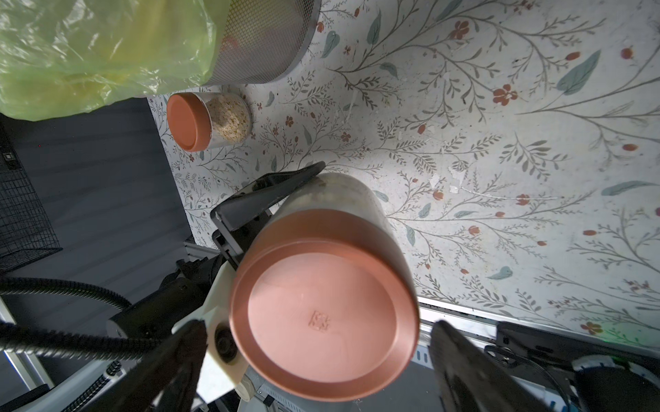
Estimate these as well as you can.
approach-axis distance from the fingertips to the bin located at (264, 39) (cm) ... 25.0
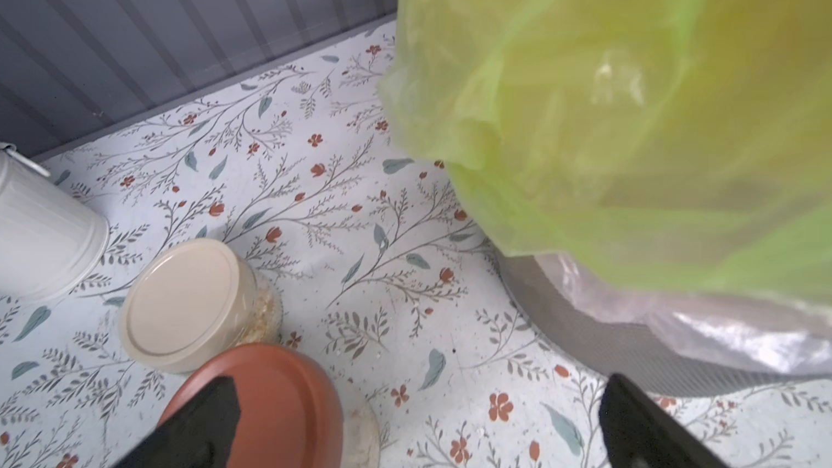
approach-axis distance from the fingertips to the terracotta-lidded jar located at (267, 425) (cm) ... 3.6
